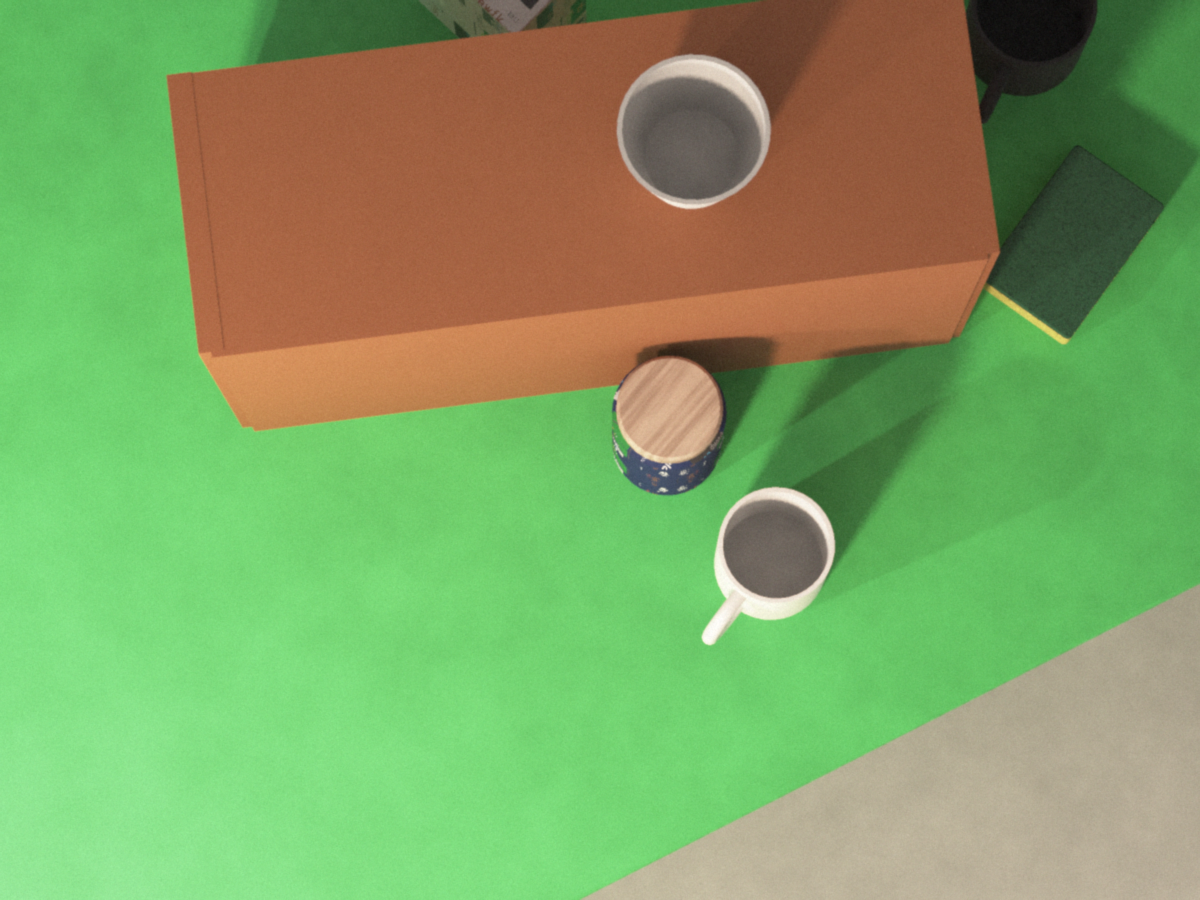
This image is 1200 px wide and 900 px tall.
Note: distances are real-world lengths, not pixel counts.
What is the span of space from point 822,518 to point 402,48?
42.5 centimetres

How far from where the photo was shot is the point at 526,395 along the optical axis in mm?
2802

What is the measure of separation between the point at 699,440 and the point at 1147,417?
34.6 centimetres

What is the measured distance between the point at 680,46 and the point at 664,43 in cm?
1.0

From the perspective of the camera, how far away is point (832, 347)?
2767 millimetres

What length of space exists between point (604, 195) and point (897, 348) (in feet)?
1.176

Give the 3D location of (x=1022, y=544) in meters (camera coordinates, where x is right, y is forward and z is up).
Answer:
(0.286, 2.792, -0.064)

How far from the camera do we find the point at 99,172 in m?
2.832

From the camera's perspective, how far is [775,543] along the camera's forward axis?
278.9 cm

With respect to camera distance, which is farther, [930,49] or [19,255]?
[19,255]

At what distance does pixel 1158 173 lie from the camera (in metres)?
2.829

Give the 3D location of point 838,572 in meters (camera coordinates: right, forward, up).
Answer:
(0.161, 2.790, -0.083)

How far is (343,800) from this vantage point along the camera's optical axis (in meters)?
2.769

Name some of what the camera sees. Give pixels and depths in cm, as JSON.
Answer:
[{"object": "sponge", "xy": [1071, 244], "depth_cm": 279.4}]

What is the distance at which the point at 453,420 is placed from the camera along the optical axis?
280.6 centimetres

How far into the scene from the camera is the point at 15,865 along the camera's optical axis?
9.066 feet

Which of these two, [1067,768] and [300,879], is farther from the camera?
[1067,768]

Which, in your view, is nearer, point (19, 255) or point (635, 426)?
point (635, 426)
